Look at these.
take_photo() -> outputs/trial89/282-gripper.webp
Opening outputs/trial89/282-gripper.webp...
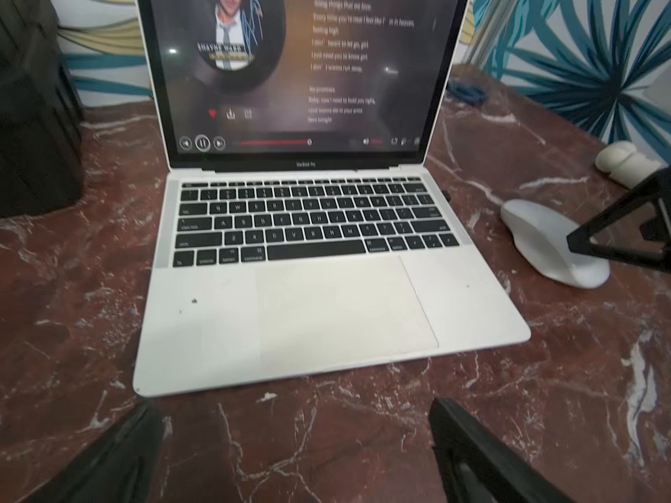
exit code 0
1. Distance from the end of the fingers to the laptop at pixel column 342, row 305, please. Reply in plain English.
Measured at the fingertips, my distance to the laptop at pixel column 342, row 305 is 145 mm.
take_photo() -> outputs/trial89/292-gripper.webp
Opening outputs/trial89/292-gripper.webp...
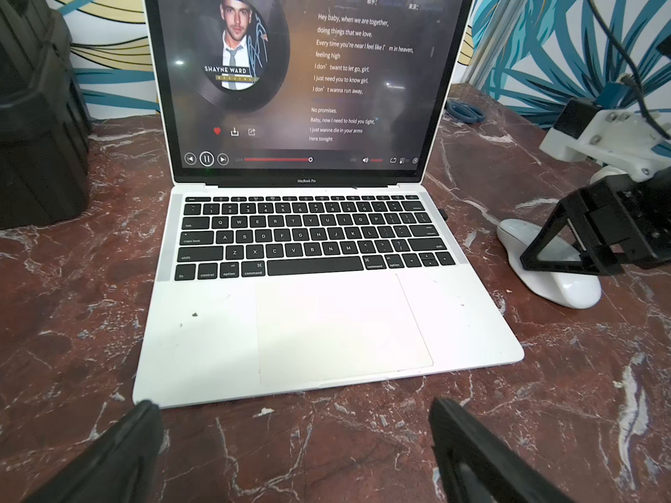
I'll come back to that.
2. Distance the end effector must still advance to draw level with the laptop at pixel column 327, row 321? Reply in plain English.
Along the tool axis, the laptop at pixel column 327, row 321 sits beyond the tool tip by 125 mm.
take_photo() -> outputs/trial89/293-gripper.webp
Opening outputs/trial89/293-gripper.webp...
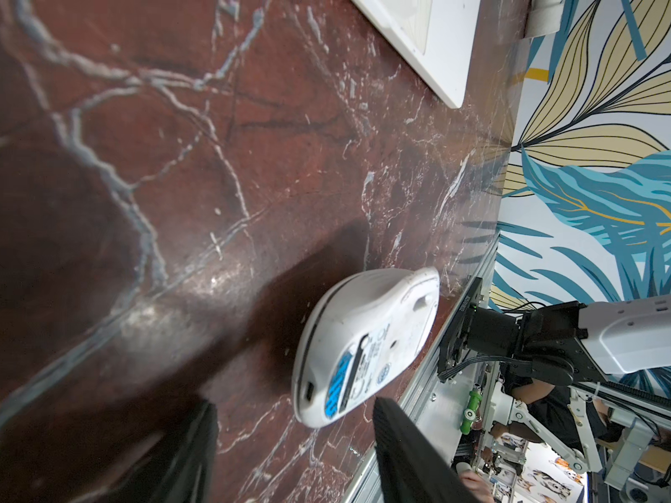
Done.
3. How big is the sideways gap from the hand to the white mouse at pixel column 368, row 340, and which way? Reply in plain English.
The TCP must translate sideways to align with the white mouse at pixel column 368, row 340, by 30 mm right.
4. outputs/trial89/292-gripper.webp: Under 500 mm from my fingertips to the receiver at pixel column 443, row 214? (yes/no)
yes
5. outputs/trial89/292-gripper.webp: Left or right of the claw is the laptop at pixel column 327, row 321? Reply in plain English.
To grasp the laptop at pixel column 327, row 321, the jaws have to slide right.
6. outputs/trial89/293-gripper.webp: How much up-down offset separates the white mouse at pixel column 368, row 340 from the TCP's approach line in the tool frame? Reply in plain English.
According to the wrist camera, the white mouse at pixel column 368, row 340 sits relative to the claw's center line at 5 mm up.
